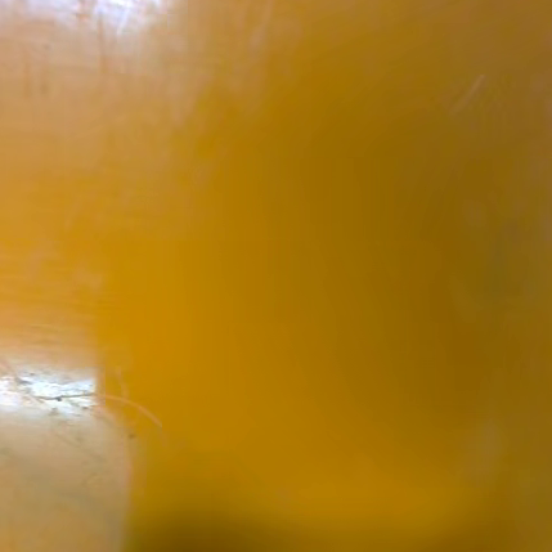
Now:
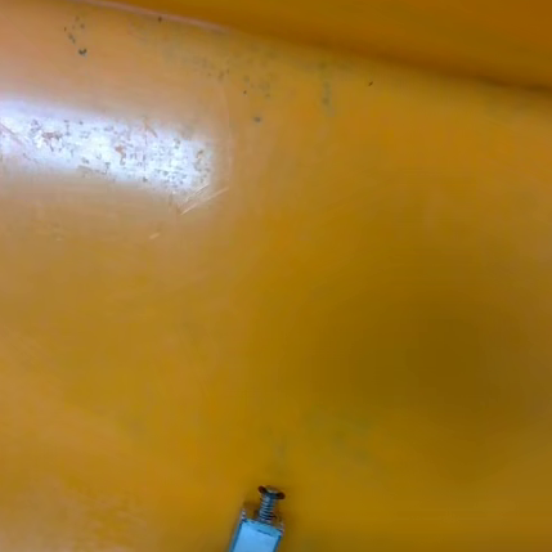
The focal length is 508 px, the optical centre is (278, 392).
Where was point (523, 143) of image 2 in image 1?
out of view
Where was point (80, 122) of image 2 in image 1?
out of view
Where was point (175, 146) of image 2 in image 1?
out of view
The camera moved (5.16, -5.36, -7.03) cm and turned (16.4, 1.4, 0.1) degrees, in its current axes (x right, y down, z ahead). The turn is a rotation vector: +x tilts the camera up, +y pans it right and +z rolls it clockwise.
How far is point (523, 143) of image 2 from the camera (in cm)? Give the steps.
Match in image 1: out of view, so can't triangulate
Estimated depth: about 11.0 cm
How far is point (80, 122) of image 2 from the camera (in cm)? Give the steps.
Match in image 1: out of view, so can't triangulate
Estimated depth: about 10.8 cm
